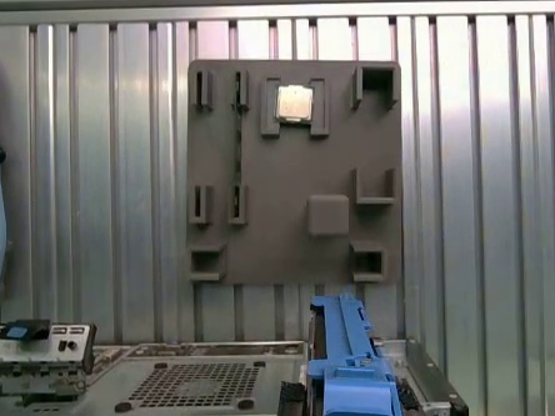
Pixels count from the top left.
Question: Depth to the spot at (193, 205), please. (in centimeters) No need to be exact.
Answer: Around 47 centimeters

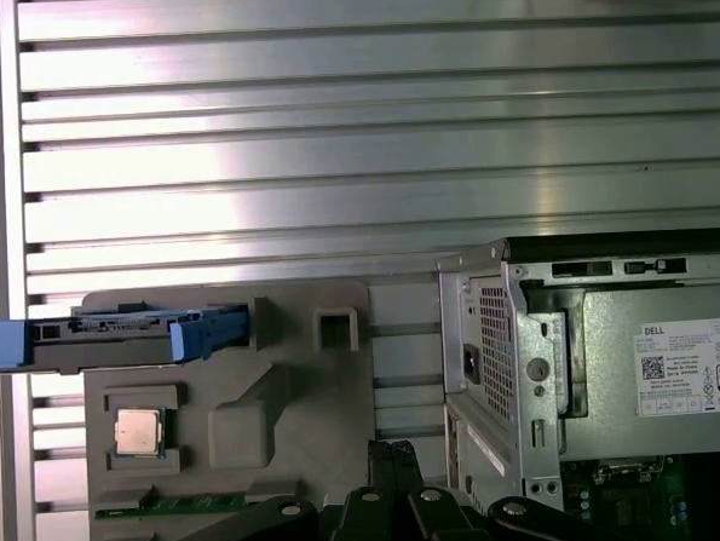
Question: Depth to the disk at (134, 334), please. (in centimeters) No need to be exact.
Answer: Around 22 centimeters

